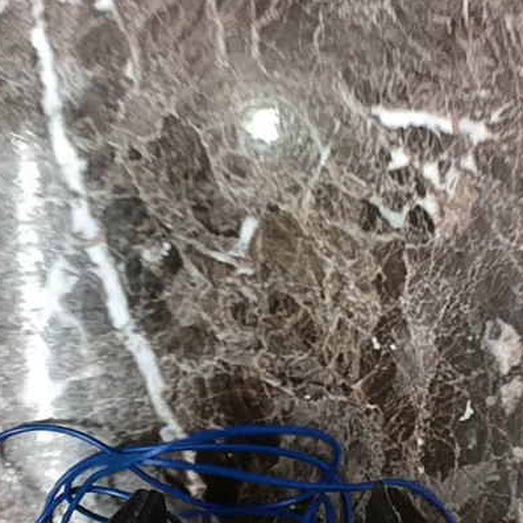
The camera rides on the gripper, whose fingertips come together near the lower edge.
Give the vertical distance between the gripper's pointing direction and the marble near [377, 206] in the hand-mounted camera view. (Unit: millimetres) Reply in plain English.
It's 54 mm up.
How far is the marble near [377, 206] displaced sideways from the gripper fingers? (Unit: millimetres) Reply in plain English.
Close to 31 mm to the right.
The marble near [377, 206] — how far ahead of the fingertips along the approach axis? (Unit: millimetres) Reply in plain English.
The marble near [377, 206]: 57 mm.
